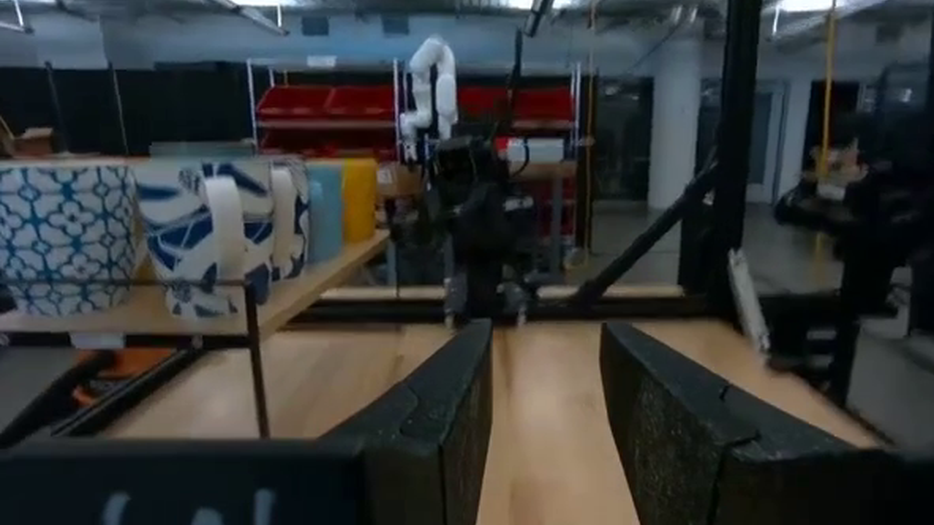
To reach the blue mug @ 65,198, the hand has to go left.
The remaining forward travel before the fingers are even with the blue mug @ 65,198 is 231 millimetres.
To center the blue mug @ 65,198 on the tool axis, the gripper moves 305 millimetres left and 22 millimetres down.
